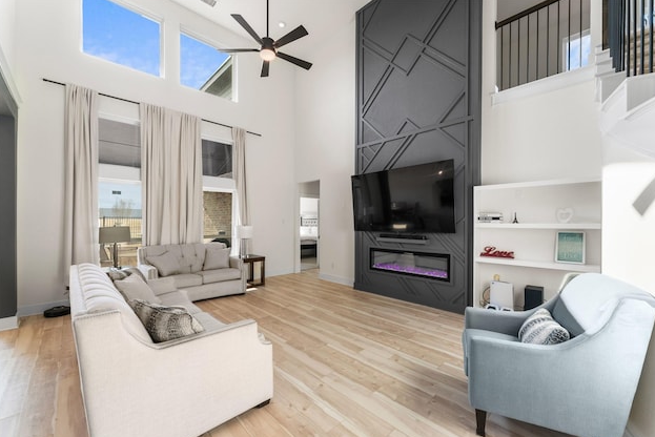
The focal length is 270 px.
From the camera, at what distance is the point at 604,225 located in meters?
1.89

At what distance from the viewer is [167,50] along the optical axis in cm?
513

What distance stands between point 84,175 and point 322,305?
4.09m

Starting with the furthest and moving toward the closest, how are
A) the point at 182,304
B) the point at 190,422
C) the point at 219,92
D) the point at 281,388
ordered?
the point at 219,92
the point at 182,304
the point at 281,388
the point at 190,422

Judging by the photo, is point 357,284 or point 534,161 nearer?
point 534,161

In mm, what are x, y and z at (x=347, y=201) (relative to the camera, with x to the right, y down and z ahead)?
(416, -352, 5612)

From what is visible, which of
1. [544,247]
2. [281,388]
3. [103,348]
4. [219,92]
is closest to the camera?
[103,348]

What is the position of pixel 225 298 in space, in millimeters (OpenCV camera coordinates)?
(-1724, 1368, 4636)

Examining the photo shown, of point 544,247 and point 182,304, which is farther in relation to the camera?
point 544,247

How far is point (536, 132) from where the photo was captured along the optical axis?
3.48 meters

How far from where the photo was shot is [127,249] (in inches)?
189

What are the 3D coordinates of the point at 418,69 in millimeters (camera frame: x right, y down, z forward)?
(1464, -2371, 4360)

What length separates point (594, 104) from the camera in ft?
10.1

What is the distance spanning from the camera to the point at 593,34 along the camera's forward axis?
10.4ft

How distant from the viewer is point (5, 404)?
1946mm

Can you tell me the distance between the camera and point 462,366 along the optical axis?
7.84ft

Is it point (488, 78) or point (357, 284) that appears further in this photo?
point (357, 284)

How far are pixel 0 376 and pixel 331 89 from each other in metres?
6.24

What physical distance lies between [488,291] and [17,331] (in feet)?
19.4

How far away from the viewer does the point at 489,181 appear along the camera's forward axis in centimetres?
380

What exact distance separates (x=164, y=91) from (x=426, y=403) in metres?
6.06

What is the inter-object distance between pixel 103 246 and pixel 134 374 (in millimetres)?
4138

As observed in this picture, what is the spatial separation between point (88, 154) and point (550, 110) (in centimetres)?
649
